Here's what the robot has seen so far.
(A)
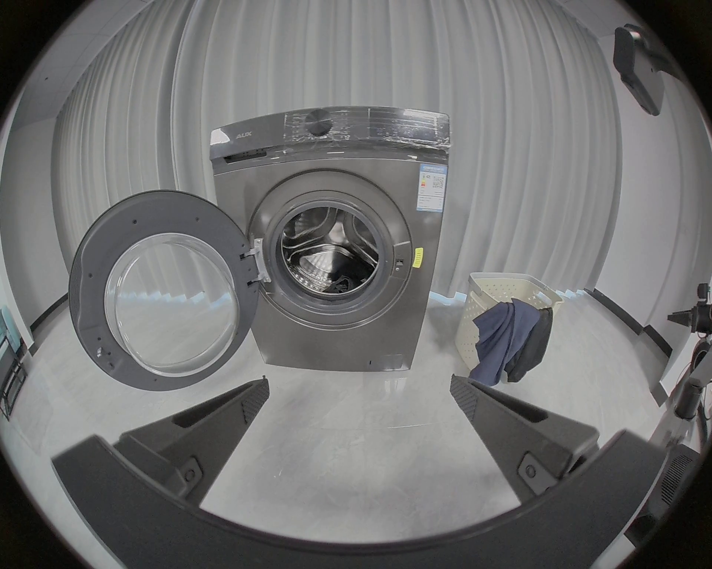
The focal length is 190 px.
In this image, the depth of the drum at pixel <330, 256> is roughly 81.1 cm.
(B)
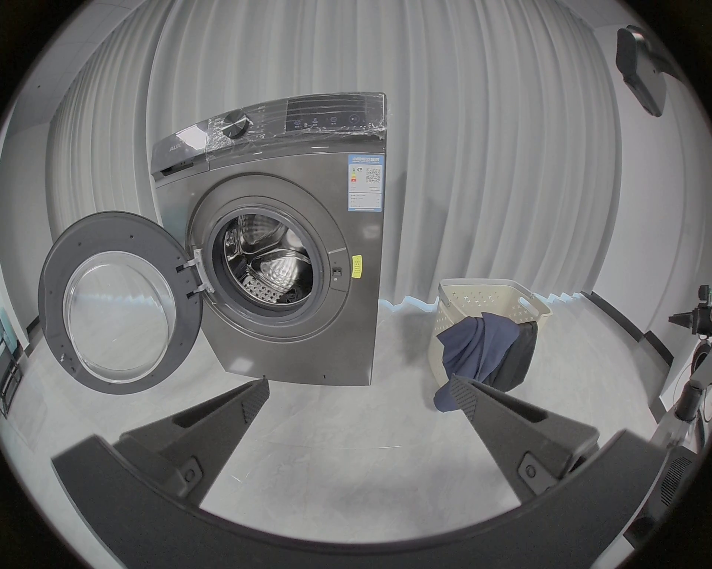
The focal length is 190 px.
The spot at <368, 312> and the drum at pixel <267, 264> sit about 51.4 cm from each other.
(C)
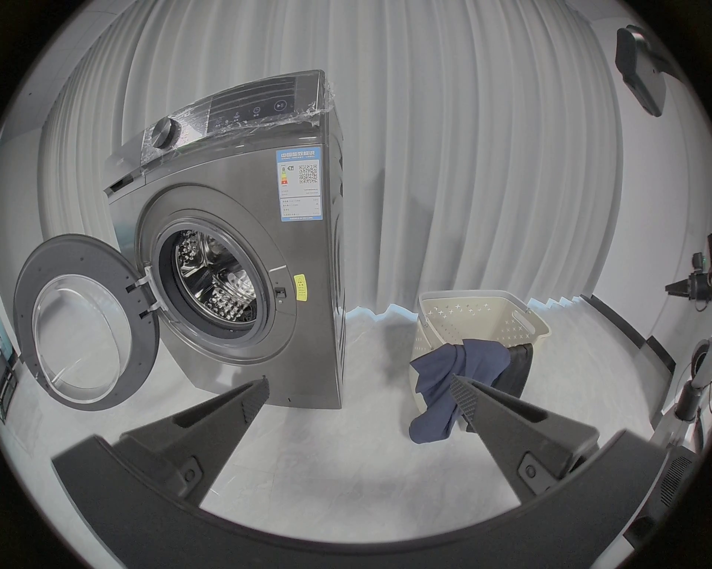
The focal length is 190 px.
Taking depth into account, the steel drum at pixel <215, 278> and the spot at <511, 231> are 144.7 cm apart.
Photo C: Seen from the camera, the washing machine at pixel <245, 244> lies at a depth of 31.7 cm.
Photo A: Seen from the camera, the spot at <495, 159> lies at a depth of 78.7 cm.
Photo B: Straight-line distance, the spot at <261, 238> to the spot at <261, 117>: 49.0 cm.
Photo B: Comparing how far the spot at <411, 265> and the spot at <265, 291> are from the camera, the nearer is the spot at <265, 291>.
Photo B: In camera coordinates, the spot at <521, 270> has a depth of 101.2 cm.
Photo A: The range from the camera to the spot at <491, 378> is 55.1 cm.
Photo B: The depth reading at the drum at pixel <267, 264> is 76.4 cm.
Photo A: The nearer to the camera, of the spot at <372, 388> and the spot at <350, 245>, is the spot at <372, 388>.
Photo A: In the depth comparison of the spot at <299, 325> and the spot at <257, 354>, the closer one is the spot at <299, 325>.
